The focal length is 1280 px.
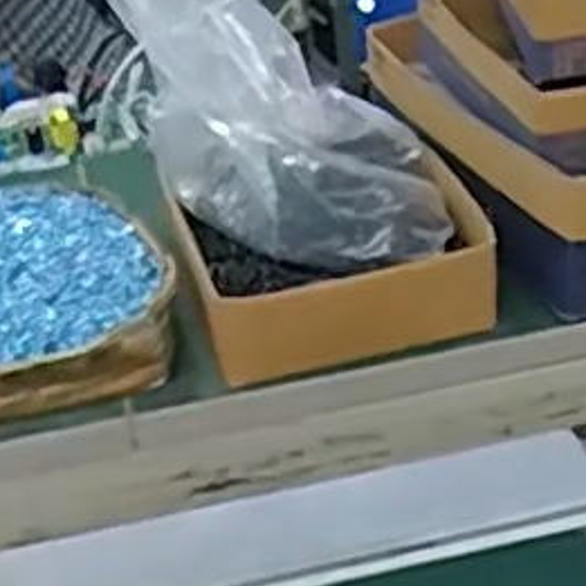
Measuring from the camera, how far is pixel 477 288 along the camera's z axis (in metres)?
0.58

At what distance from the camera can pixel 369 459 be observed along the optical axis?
0.61 metres

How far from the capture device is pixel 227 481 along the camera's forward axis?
0.60 metres

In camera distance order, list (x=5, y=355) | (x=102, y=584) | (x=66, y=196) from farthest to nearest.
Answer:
(x=102, y=584), (x=66, y=196), (x=5, y=355)

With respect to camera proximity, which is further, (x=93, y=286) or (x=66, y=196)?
(x=66, y=196)

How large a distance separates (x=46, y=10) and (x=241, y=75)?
88.0cm

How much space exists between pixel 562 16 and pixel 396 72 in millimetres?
160

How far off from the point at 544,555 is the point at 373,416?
51.1cm

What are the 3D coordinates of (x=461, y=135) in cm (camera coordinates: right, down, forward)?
(8.4, -7.8, 65.2)

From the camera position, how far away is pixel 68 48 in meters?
1.46

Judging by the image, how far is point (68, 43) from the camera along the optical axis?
1.46 m

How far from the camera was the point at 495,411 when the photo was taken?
1.992ft

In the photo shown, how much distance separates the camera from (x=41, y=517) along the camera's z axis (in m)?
0.58

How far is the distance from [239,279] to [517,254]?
0.434 ft

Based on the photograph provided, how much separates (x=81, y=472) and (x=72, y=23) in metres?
0.98

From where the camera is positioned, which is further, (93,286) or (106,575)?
(106,575)

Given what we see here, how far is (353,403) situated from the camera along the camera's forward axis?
1.912ft

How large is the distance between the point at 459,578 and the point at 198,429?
515 mm

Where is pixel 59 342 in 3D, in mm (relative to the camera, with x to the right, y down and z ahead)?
(-104, 22, 572)

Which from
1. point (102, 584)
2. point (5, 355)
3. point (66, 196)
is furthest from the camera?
point (102, 584)

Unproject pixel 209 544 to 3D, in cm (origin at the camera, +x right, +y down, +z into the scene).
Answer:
(-7.2, 21.7, 108.8)

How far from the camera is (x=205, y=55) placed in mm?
609
